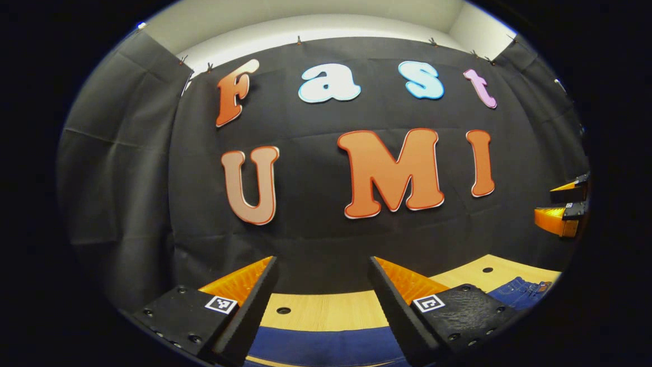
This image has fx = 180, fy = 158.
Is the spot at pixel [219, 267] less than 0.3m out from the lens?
No.
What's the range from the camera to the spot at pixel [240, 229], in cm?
Depth: 69cm.
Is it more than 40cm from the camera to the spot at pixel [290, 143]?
Yes.
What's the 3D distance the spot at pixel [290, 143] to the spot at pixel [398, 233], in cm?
The distance is about 57cm.
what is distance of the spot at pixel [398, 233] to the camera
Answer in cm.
The depth is 62cm.
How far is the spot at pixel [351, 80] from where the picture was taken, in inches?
About 26in from the camera.
